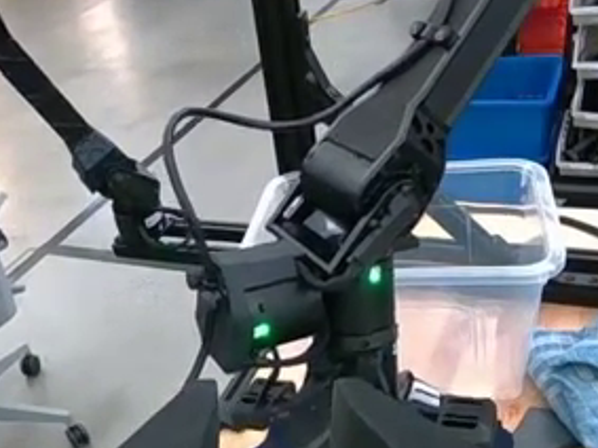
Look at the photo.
Operator: Of pixel [119, 127] and pixel [434, 269], which sits deeper in the scene? Answer in a sentence.
Robot: Of the pair pixel [119, 127] and pixel [434, 269], the one farther out is pixel [119, 127].
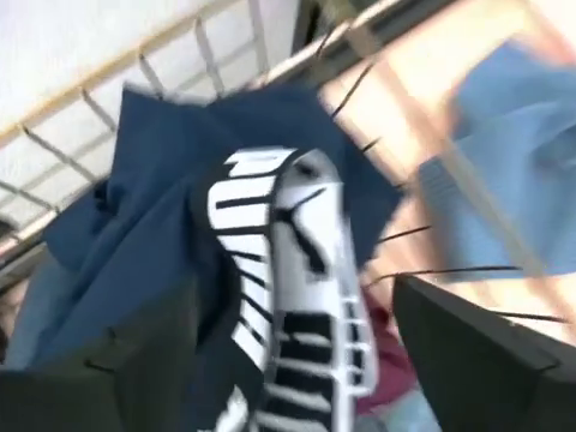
Operator: Of pixel [233, 113] and pixel [401, 101], which sits deeper in the scene? Answer in a sentence.
Robot: Of the pair pixel [233, 113] and pixel [401, 101], the one farther out is pixel [401, 101].
